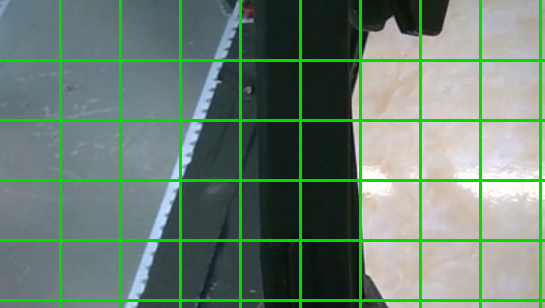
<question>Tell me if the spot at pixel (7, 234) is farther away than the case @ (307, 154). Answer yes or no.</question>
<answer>yes</answer>
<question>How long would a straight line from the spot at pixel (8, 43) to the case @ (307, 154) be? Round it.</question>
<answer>71 cm</answer>
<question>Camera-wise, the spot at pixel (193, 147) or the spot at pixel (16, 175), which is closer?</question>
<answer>the spot at pixel (193, 147)</answer>
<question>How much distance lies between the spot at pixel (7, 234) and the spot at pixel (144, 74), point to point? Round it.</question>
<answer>19 cm</answer>
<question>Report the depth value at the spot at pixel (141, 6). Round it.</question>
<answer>63 cm</answer>
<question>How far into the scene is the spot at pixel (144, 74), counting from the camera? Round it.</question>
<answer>57 cm</answer>
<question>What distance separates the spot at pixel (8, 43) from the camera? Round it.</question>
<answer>71 cm</answer>
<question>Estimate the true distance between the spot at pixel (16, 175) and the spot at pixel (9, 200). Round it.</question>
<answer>3 cm</answer>
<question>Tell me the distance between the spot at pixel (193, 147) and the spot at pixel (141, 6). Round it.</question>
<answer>21 cm</answer>
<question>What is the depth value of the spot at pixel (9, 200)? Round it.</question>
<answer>57 cm</answer>
